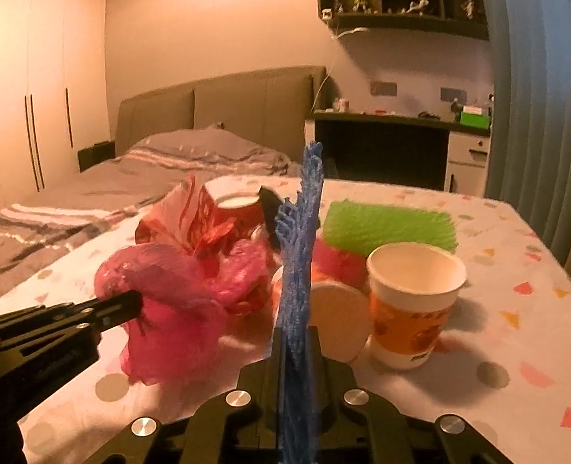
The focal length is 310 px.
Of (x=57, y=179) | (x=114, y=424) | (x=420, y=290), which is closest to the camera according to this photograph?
(x=114, y=424)

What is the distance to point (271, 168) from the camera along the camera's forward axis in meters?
1.541

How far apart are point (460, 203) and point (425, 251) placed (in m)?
0.468

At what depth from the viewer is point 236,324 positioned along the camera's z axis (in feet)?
0.882

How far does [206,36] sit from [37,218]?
1786mm

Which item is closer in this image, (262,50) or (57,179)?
(262,50)

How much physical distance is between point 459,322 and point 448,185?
130.0cm

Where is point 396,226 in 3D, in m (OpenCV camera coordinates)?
(0.099, -0.006, 0.265)

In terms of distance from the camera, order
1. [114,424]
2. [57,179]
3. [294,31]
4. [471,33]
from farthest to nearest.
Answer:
[57,179]
[294,31]
[471,33]
[114,424]

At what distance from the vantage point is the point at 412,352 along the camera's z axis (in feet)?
0.656

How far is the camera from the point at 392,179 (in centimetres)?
162.4

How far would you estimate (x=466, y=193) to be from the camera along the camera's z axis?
4.309ft

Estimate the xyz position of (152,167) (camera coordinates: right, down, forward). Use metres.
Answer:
(-0.798, -0.402, 1.723)

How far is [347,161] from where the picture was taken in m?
1.788

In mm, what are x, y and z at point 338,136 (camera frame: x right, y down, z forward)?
(310, -568, 1754)

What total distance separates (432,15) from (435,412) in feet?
6.217

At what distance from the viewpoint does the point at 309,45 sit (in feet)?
5.939

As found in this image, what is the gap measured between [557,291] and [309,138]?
1.380 metres

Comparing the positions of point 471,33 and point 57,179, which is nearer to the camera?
point 471,33

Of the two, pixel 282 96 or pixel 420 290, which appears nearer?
pixel 420 290

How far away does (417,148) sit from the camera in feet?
4.735

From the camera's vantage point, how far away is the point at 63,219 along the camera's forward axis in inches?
39.31

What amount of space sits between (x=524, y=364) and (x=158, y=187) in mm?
1415
